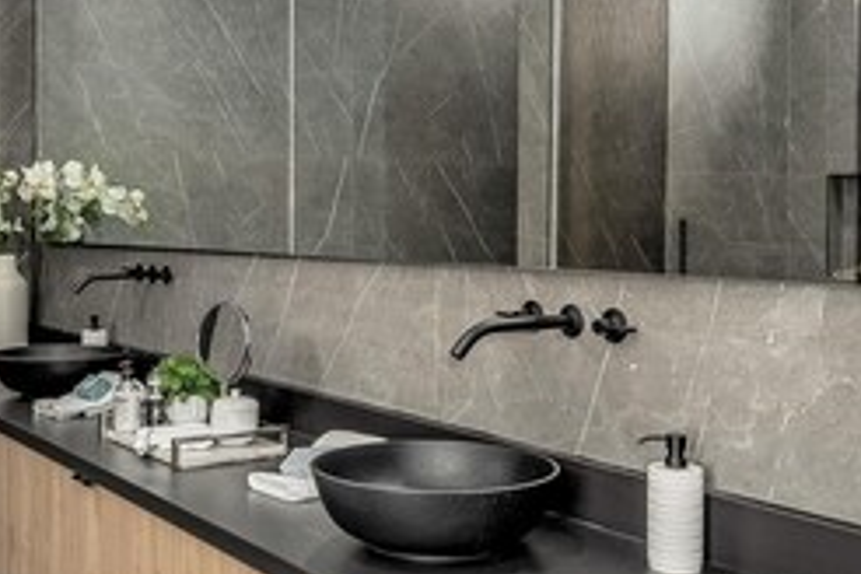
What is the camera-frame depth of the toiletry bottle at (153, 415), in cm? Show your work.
Edge pixels: (155, 383), (146, 458)
Physical size across the line of sight ≈ 17.4 cm
Size in pixels = √((155 - 146)² + (458 - 383)²) = 76 px
Focal length ≈ 1230 px
Distance = focal length · physical size / size in pixels = 1230 · 17.4 / 76 = 281.6 cm
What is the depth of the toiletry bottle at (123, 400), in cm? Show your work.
Edge pixels: (130, 363), (118, 443)
Physical size across the line of sight ≈ 18.6 cm
Size in pixels = √((130 - 118)² + (443 - 363)²) = 81 px
Distance = focal length · physical size / size in pixels = 1230 · 18.6 / 81 = 282.4 cm
